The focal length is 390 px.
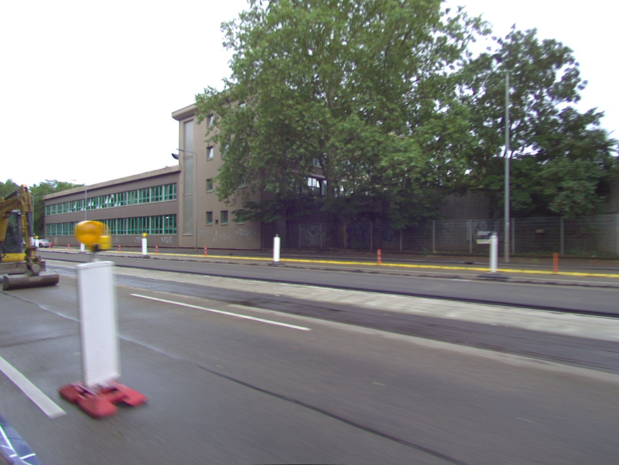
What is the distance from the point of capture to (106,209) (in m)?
62.4

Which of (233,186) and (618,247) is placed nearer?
(618,247)

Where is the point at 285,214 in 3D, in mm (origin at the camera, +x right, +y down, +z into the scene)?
(-2429, -1718, 38465)

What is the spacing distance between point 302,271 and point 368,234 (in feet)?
73.3

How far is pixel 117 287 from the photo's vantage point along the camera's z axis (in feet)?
38.6

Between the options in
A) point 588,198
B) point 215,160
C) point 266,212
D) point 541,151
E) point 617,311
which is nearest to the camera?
point 617,311

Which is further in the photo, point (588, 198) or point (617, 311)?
point (588, 198)

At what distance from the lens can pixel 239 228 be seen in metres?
40.3

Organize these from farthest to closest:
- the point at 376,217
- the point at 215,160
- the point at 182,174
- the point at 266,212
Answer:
the point at 182,174
the point at 215,160
the point at 266,212
the point at 376,217

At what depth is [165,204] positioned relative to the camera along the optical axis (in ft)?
165

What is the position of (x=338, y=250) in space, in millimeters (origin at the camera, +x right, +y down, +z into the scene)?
(2396, 1493, 32106)

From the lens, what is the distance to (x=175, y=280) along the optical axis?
1345cm

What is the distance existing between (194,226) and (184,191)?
198 inches

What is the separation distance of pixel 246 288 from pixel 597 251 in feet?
73.7

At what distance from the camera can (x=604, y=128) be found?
20833 mm

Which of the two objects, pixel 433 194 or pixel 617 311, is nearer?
pixel 617 311

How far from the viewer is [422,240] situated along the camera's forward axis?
28474 mm

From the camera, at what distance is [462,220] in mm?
30666

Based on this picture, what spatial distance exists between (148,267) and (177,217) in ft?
104

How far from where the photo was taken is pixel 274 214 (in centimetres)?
3488

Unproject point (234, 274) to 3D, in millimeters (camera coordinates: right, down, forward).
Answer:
(-2766, 1517, 14178)

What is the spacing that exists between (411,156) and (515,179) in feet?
23.1

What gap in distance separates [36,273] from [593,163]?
25.8 metres
